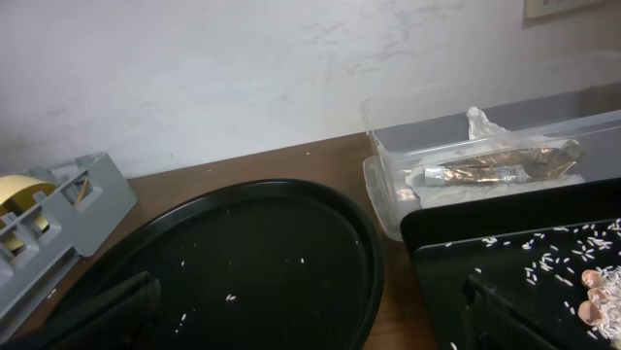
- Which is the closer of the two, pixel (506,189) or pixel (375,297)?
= pixel (375,297)
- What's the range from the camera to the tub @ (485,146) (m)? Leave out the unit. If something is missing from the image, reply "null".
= 0.279
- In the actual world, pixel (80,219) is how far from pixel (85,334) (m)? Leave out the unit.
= 0.481
